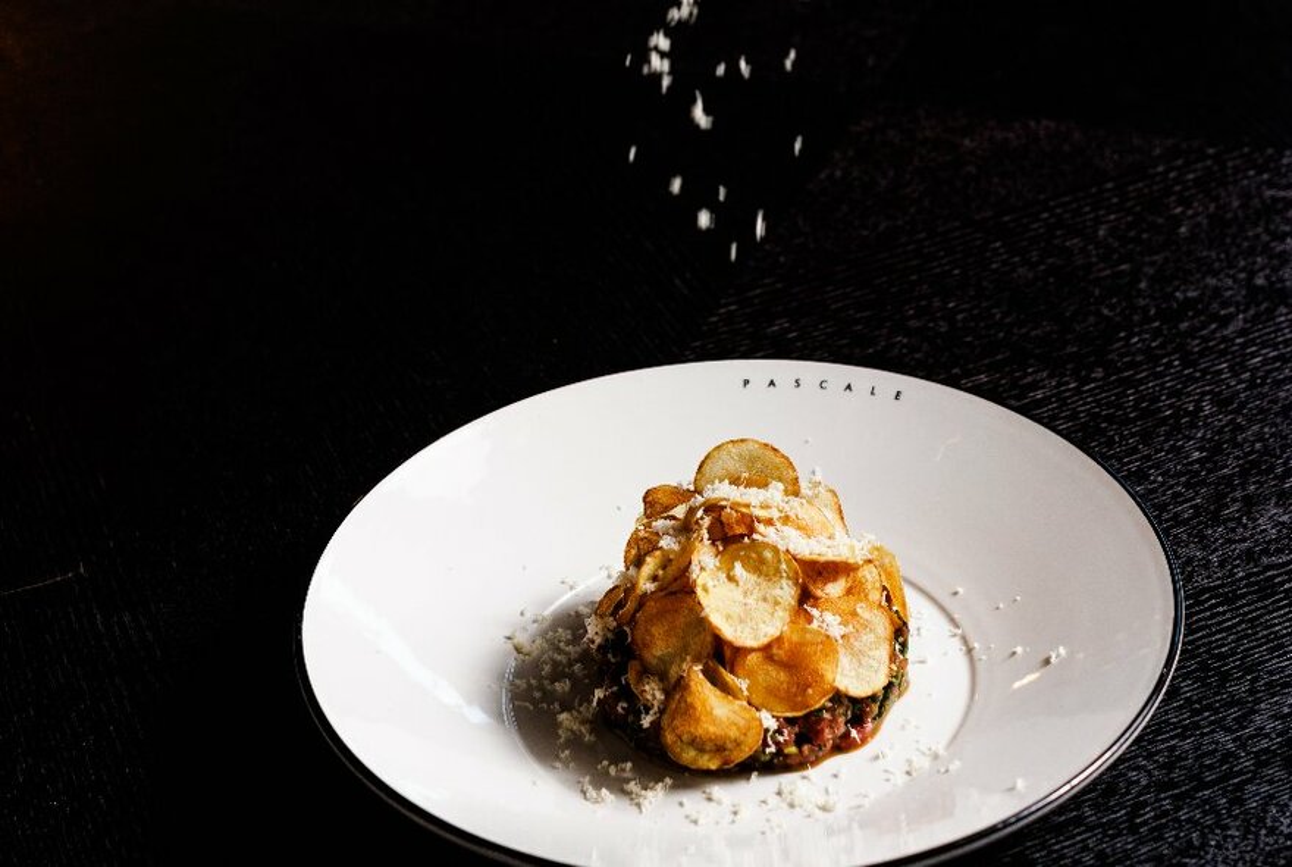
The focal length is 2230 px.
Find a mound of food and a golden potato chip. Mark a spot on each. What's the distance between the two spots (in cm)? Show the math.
Mound of food: pixel (749, 622), depth ~ 67.7 cm
Golden potato chip: pixel (790, 670), depth ~ 68.2 cm
Gap in the image plane ~ 2.0 cm
Depth gap = 68.2 - 67.7 = 0.5 cm
Straight-line distance = sqrt(gap in the image plane**2 + depth gap**2) = sqrt(2.0**2 + 0.5**2) = 2.1 cm
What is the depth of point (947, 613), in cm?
76.5
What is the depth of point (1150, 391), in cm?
89.4
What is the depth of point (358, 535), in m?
0.77
